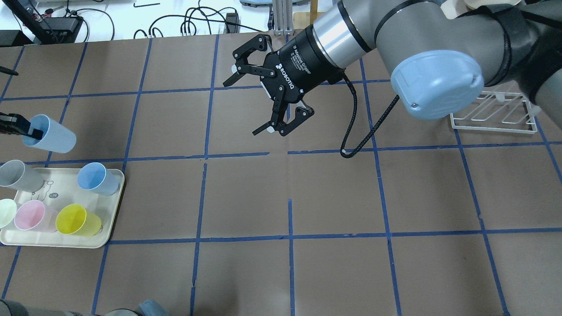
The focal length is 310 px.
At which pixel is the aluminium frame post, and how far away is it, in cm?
(282, 9), 97.3 cm
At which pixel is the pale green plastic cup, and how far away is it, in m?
(8, 210), 0.801 m
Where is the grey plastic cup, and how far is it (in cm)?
(14, 174), 85.1 cm
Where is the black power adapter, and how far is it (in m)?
(232, 24), 1.185 m
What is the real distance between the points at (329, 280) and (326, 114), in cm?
47.1
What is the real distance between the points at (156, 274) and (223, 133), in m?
0.42
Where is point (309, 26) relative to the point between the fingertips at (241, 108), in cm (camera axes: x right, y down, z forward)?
10.3, -9.2, -10.4
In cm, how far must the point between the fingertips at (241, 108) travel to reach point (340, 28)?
20.8
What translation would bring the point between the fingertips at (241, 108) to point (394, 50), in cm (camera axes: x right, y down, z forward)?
18.5, -2.9, -19.1
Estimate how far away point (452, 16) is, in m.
0.32
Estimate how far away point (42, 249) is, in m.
0.80
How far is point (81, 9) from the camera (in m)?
1.30
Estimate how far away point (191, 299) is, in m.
0.74
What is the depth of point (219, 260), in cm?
77.1
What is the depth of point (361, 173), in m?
0.84
